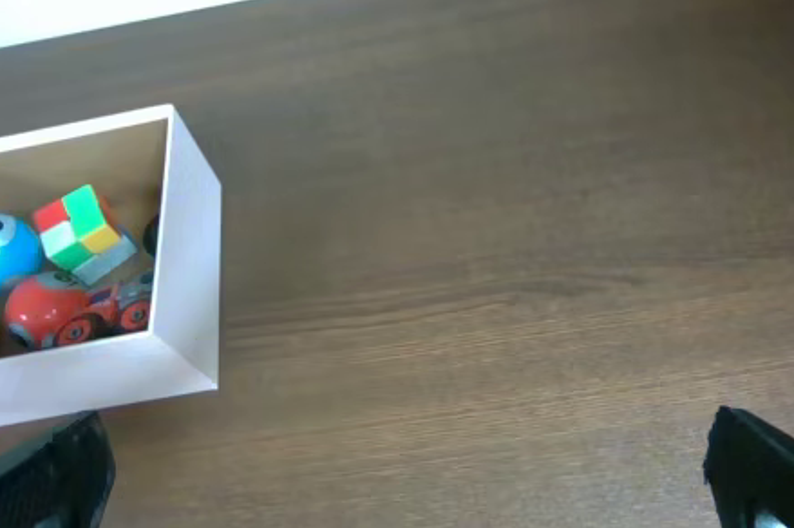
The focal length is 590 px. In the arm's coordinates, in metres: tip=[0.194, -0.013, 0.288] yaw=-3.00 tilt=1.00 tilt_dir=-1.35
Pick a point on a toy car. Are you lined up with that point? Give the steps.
Toy car: pixel (60, 315)
Where the gripper would land if it went straight down: below the image
Error right in the image: about -0.270 m
Error up in the image: about 0.149 m
Image right, in the arm's axes = (cos(yaw), sin(yaw)) = (cos(-3.00), sin(-3.00)) = (-0.990, -0.141)
Image up, in the arm's axes = (-sin(yaw), cos(yaw)) = (0.141, -0.990)
Move = error right * image right + error up * image up = -0.270 * (-0.990, -0.141) + 0.149 * (0.141, -0.990) = (0.288, -0.109) m
Goal = tip + move = (0.194, -0.013) + (0.288, -0.109) = (0.482, -0.122) m
Distance to move = sqrt(0.288^2 + (-0.109)^2) = 0.308 m
Lined up (within 0.02 m)? 0.308 >= 0.02, so no
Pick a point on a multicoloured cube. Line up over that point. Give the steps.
Multicoloured cube: pixel (87, 246)
Where the gripper would land if it went straight down: below the image
Error right in the image: about -0.273 m
Error up in the image: about 0.210 m
Image right, in the arm's axes = (cos(yaw), sin(yaw)) = (cos(-3.00), sin(-3.00)) = (-0.990, -0.141)
Image up, in the arm's axes = (-sin(yaw), cos(yaw)) = (0.141, -0.990)
Move = error right * image right + error up * image up = -0.273 * (-0.990, -0.141) + 0.210 * (0.141, -0.990) = (0.300, -0.169) m
Goal = tip + move = (0.194, -0.013) + (0.300, -0.169) = (0.494, -0.182) m
Distance to move = sqrt(0.300^2 + (-0.169)^2) = 0.344 m
Already lined up (within 0.02 m)? 0.344 >= 0.02, so no
